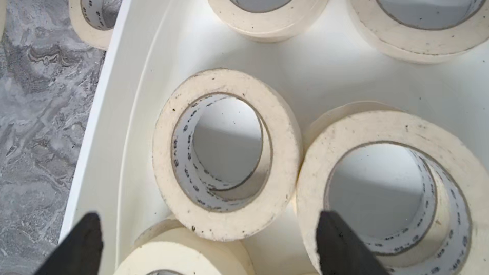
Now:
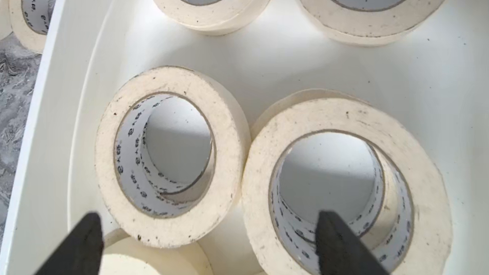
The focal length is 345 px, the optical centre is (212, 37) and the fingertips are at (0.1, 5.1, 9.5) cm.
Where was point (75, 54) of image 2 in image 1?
[135, 51]
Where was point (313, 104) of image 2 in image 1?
[371, 115]
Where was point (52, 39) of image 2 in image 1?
[117, 35]
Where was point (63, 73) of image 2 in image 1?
[124, 68]
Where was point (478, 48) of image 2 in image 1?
out of view
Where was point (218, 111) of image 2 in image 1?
[276, 115]
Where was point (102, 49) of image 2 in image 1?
[158, 48]
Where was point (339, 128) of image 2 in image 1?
[398, 140]
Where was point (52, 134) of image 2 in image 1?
[110, 125]
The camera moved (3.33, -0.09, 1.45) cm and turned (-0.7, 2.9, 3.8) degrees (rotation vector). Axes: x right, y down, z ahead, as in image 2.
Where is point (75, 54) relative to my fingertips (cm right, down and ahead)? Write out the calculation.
Same point in image 1: (135, 51)
Lens distortion: small
Corrected for the turn = (135, 51) rotated by (0.7, -2.9, -3.8) degrees = (117, 53)
Shift in x = 117 − 75 = 42 px
Pixels from centre = 117 − 212 = -95 px
Depth = (focal length × move right − pixels from centre × move ahead) / shift = (345 × 3.33 − (-95) × 1.45) / 42 = (1148.85 − (-137.75)) / 42 = 1286.6 / 42 = 30.6 cm
Right of the camera = (x − centre x) × depth / focal length = (75 − 212) × 30.6 / 345 = -12.2 cm
Down from the camera = (y − centre y) × depth / focal length = (54 − 37) × 30.6 / 345 = 1.5 cm
Offset = (right, down, depth) − fingertips = (-12.2, 1.5, 30.6) − (0.1, 5.1, 9.5) = (-12.3, -3.6, 21.1) cm
Between the fingers? no
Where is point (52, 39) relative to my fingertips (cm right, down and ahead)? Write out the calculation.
Same point in image 1: (117, 35)
Lens distortion: small
Corrected for the turn = (117, 35) rotated by (0.7, -2.9, -3.8) degrees = (98, 38)
Shift in x = 98 − 52 = 46 px
Pixels from centre = 98 − 212 = -114 px
Depth = (focal length × move right − pixels from centre × move ahead) / shift = (345 × 3.33 − (-114) × 1.45) / 46 = (1148.85 − (-165.3)) / 46 = 1314.15 / 46 = 28.6 cm
Right of the camera = (x − centre x) × depth / focal length = (52 − 212) × 28.6 / 345 = -13.3 cm
Down from the camera = (y − centre y) × depth / focal length = (39 − 37) × 28.6 / 345 = 0.2 cm
Offset = (right, down, depth) − fingertips = (-13.3, 0.2, 28.6) − (0.1, 5.1, 9.5) = (-13.4, -4.9, 19.1) cm
Between the fingers? no
